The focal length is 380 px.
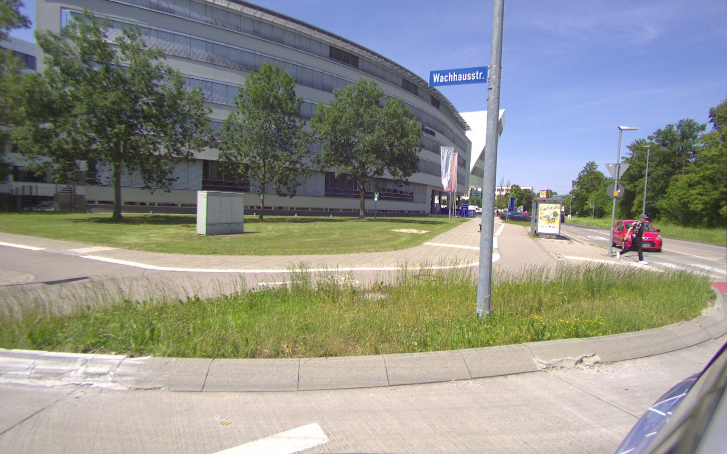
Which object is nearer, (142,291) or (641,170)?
(142,291)

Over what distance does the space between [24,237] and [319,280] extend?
12.0m

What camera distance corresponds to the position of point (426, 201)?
56551mm

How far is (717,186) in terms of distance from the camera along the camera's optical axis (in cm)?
4551

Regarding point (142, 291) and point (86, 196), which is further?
point (86, 196)

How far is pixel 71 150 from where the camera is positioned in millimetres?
20248

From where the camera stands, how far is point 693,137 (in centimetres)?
6049

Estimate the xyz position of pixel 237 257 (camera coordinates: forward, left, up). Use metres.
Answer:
(9.77, 3.14, -0.88)

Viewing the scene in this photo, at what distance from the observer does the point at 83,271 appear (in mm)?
7736

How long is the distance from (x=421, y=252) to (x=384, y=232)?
5448 mm

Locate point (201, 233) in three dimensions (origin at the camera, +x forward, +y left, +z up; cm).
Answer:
(1434, 601, -40)

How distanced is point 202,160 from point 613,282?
32991 millimetres

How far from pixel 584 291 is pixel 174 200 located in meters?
32.6

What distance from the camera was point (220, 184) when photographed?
113 ft

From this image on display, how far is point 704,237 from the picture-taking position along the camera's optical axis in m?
28.4

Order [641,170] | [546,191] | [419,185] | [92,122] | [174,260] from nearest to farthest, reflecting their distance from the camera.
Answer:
[174,260] < [92,122] < [546,191] < [419,185] < [641,170]

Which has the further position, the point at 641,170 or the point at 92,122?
the point at 641,170

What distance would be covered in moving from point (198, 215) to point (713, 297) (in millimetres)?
14819

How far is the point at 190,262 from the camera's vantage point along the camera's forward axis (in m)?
8.94

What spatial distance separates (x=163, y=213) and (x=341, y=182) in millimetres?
18523

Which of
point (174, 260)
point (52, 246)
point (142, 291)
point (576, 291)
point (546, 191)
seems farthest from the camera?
point (546, 191)

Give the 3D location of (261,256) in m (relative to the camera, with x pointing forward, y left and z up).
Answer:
(10.09, 2.60, -0.87)

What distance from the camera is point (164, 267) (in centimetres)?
832
